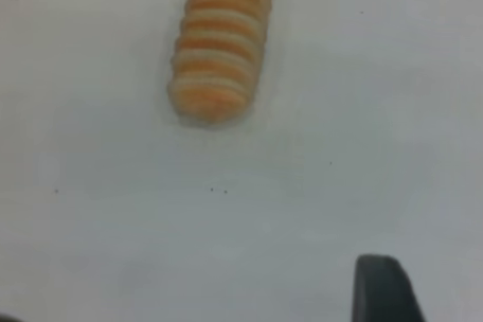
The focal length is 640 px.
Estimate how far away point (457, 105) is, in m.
0.487
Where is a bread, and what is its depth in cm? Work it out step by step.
Location: (220, 33)
Opposite edges: (179, 27), (265, 44)
Apparent size = √((265 - 179)² + (44 - 27)²) = 88 px
Real size ≈ 6.4 cm
Depth = focal length × real size / apparent size = 640 × 6.4 / 88 = 46.5 cm
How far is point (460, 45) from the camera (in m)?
0.511
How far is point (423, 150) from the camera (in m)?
0.468
